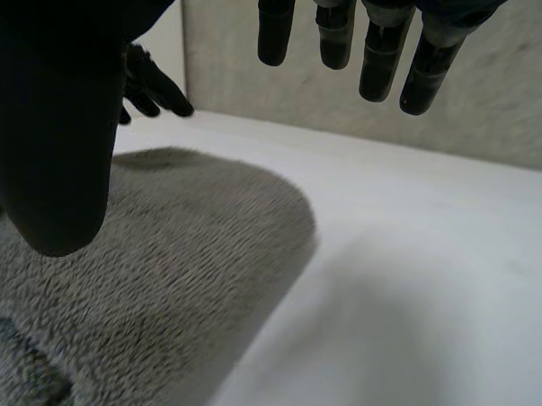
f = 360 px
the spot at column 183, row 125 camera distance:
73.8 cm.
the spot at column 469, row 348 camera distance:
19.8 cm.
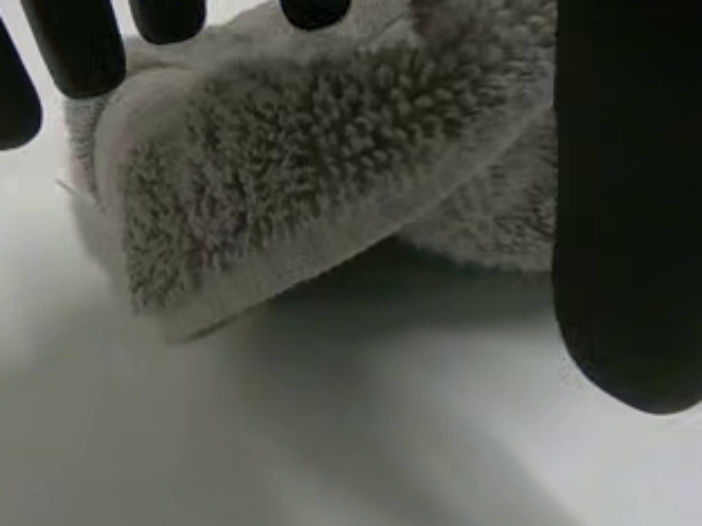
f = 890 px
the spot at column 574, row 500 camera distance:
15.4 cm.
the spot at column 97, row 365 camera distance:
18.8 cm.
